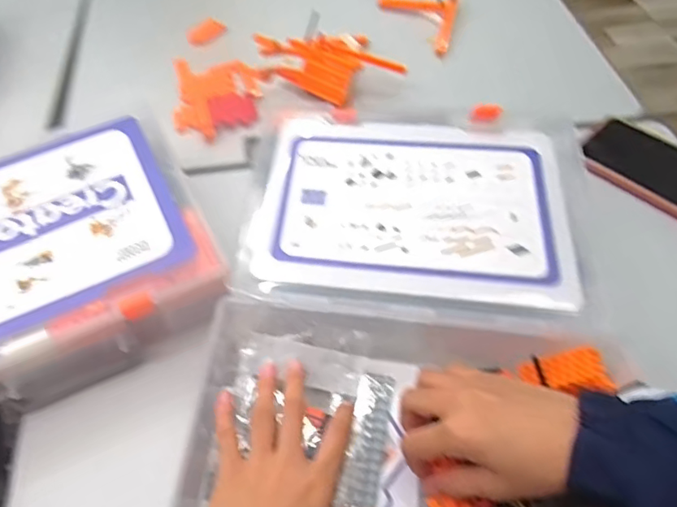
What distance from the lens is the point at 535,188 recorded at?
512 millimetres

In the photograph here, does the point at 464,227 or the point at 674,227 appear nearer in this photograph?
the point at 464,227

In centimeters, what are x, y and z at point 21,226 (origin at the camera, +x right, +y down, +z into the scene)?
(-28.1, -2.4, 43.1)

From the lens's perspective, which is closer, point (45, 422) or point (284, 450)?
point (284, 450)

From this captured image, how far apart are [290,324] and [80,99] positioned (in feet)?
1.49

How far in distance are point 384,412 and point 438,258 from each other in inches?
5.33

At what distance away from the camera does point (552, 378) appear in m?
0.43

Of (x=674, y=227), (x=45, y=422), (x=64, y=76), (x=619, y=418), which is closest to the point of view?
(x=619, y=418)

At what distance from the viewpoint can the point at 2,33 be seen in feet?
2.32

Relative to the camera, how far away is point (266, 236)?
0.47m

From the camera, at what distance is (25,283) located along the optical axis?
40.2 cm

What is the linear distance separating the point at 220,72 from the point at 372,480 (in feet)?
1.72

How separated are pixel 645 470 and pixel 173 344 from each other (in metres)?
0.35

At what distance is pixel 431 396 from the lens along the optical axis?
0.39m

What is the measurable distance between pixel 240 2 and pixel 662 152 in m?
0.55

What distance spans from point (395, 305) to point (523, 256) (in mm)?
124

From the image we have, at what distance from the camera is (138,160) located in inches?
18.84

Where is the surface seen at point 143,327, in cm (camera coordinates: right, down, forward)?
(-17.8, 6.7, 45.9)

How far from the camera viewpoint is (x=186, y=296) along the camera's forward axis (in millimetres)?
422

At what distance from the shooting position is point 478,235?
480 millimetres

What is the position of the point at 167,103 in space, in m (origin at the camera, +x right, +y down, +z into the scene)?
(-0.217, -0.189, 0.639)

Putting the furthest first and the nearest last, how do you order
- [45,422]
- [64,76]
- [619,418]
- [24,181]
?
[64,76] → [24,181] → [45,422] → [619,418]

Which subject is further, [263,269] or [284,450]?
[263,269]
